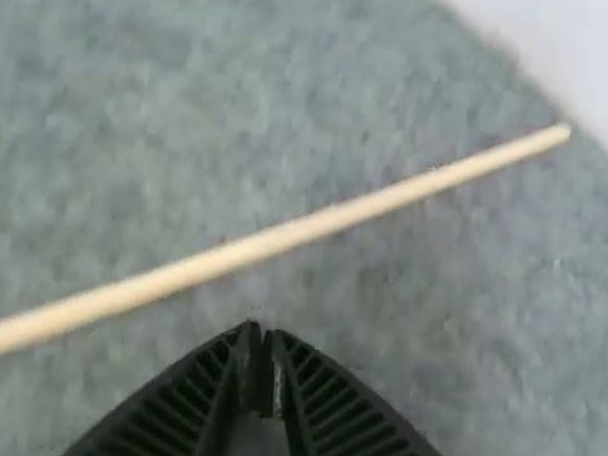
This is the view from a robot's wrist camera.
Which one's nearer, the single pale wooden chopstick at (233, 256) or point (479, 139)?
The single pale wooden chopstick at (233, 256).

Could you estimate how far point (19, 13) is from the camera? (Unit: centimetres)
15.6 cm.

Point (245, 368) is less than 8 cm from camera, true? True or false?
False.

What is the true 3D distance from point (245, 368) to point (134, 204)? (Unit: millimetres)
59 mm.

